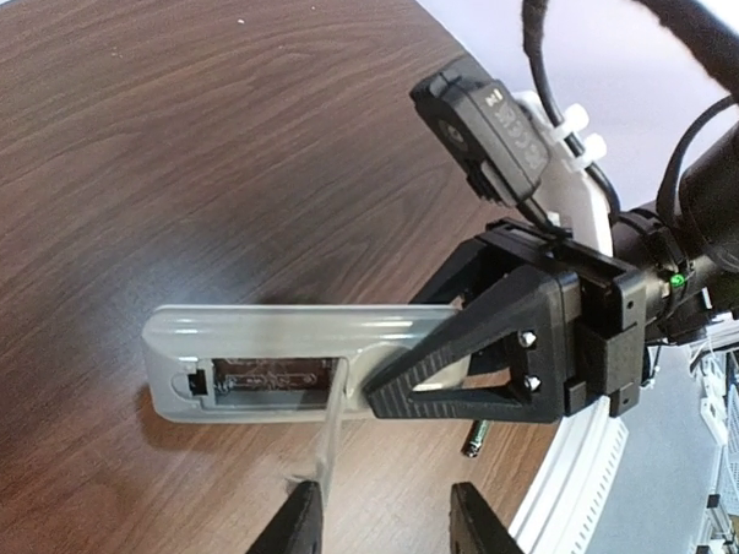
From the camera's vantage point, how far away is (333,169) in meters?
0.351

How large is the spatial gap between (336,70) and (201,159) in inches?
7.52

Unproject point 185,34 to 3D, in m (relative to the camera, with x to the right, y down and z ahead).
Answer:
(-0.178, -0.233, 0.325)

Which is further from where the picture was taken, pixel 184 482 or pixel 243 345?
pixel 184 482

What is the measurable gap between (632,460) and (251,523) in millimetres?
474

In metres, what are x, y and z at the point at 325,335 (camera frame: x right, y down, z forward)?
(-0.016, 0.021, 0.148)

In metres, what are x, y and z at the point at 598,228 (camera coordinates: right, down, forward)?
(0.086, -0.019, 0.138)

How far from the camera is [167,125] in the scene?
0.946 ft

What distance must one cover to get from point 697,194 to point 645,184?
510 millimetres

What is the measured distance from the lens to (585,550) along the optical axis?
339 millimetres

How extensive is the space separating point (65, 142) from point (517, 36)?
0.601 meters

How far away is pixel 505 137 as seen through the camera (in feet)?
0.415

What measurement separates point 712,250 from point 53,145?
40.6 centimetres

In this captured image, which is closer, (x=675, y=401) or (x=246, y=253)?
(x=246, y=253)

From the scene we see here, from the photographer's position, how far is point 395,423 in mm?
296

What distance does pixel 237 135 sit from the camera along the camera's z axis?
1.037 ft

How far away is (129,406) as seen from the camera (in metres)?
0.215

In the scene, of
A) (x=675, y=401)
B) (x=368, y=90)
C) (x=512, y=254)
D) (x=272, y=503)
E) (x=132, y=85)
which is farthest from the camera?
(x=675, y=401)

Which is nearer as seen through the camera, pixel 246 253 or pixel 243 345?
pixel 243 345

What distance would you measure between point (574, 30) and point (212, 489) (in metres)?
0.685

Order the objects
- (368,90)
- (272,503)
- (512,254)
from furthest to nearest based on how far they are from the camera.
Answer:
(368,90)
(272,503)
(512,254)

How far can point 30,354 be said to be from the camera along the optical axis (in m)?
0.192

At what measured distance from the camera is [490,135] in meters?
0.126
